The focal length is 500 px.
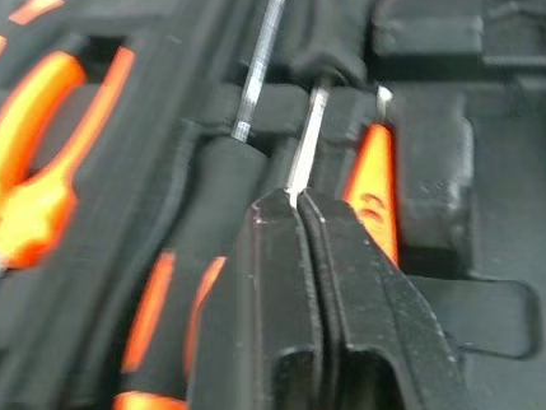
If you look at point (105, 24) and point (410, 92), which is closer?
point (410, 92)

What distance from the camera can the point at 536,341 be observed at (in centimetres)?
11.9

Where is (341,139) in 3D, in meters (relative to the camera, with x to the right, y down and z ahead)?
(0.019, -0.018, 0.138)

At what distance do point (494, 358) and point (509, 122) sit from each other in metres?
0.07

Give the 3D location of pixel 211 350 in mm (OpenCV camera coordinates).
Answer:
(-7, 17, 60)

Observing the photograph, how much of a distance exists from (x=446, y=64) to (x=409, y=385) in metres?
0.12

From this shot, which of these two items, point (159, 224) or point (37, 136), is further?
point (37, 136)

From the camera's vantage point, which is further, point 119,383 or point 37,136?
point 37,136

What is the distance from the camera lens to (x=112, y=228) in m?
0.13

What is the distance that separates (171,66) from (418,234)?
0.09m

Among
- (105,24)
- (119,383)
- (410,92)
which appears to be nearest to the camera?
(119,383)

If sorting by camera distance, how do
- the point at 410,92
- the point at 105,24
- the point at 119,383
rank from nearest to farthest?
the point at 119,383
the point at 410,92
the point at 105,24

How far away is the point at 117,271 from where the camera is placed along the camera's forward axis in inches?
4.80

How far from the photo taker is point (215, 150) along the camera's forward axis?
0.468ft

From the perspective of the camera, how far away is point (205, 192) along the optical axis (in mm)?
135

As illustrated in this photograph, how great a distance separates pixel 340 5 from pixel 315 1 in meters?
0.01

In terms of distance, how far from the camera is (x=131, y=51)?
0.573ft

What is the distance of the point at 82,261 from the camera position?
124mm

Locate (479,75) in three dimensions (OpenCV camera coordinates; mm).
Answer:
(64, -40, 156)

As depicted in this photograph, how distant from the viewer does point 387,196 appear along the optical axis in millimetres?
125

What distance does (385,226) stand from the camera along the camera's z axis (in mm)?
120

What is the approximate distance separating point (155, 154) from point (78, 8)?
0.323ft

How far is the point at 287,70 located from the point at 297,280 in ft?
0.37
